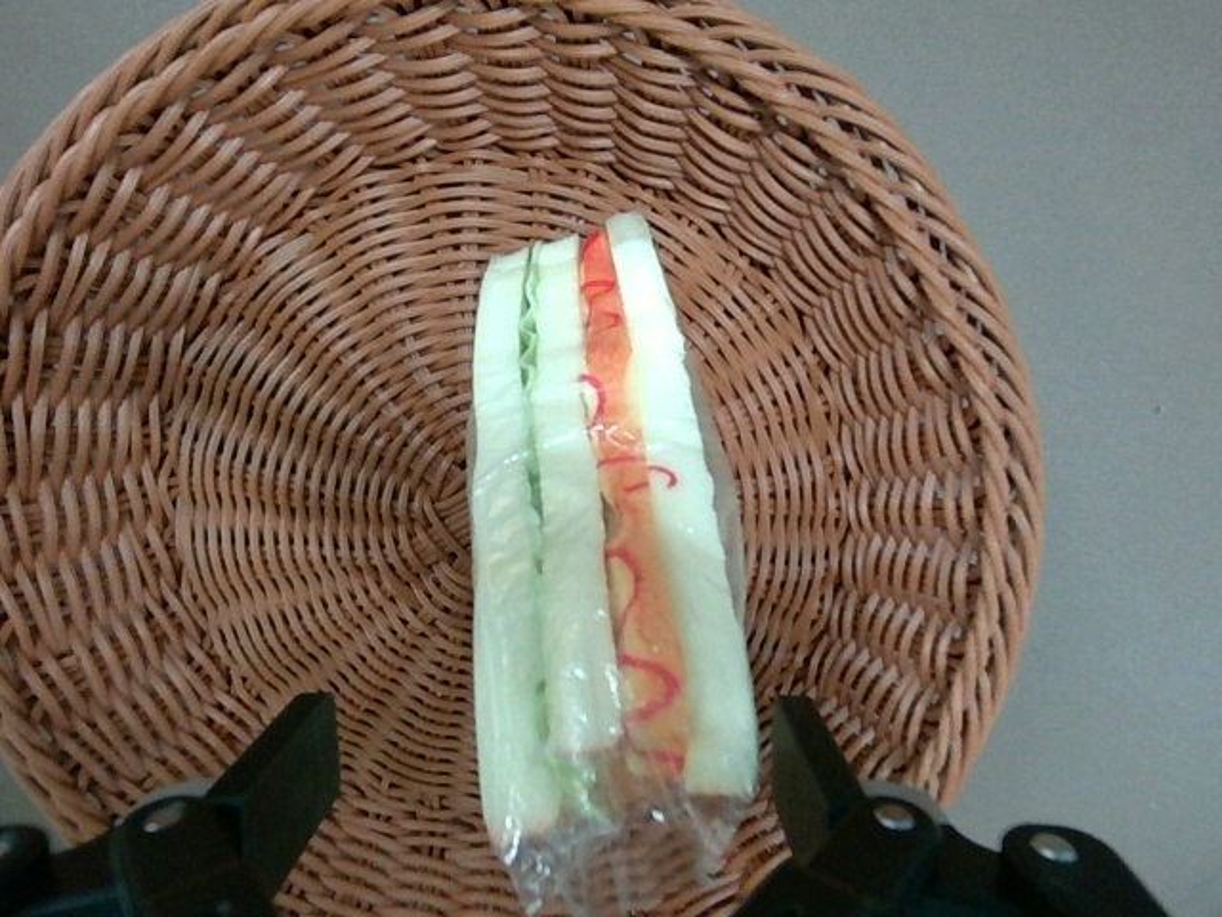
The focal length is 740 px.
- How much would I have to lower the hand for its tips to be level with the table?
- The fingertips are 9.1 centimetres off the table.
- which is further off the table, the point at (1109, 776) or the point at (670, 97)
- Of the point at (1109, 776) and the point at (670, 97), the point at (670, 97) is higher.
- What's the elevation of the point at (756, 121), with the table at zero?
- The point at (756, 121) is 5.0 centimetres above the table.
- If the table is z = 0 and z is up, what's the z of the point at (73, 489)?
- Relative to the table, the height of the point at (73, 489) is 3.1 centimetres.
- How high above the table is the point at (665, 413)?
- Measured up from the table, the point at (665, 413) is at 8.7 centimetres.
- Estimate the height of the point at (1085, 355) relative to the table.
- Measured up from the table, the point at (1085, 355) is at 0.0 centimetres.
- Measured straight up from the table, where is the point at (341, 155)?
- Measured up from the table, the point at (341, 155) is at 2.3 centimetres.
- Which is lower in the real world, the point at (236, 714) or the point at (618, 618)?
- Of the point at (236, 714) and the point at (618, 618), the point at (236, 714) is lower.
